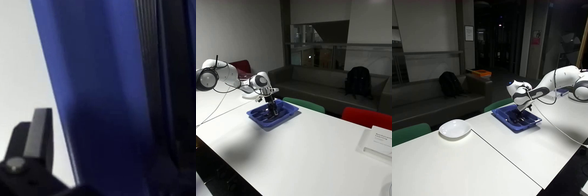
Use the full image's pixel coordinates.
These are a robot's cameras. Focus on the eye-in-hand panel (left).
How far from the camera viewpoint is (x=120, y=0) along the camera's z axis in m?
0.202

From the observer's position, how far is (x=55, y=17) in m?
0.183

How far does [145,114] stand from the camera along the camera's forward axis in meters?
0.218

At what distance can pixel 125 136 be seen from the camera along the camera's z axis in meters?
0.222

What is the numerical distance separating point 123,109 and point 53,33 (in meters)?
0.059

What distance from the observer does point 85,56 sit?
0.197m

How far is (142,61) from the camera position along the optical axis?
0.678 feet

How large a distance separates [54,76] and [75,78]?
10mm

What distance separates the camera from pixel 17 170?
0.376ft

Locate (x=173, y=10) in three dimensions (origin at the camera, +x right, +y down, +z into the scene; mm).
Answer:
(35, -41, 189)

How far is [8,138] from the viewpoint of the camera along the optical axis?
0.287 metres

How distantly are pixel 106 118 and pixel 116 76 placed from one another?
0.074 feet

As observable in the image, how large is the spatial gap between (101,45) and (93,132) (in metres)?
0.044

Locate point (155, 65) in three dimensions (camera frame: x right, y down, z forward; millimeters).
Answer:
(28, -16, 203)

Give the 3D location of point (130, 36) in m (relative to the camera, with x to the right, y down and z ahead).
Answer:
(0.017, -0.031, 0.207)

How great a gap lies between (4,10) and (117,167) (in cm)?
11.6

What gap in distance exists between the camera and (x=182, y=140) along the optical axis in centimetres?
21.0
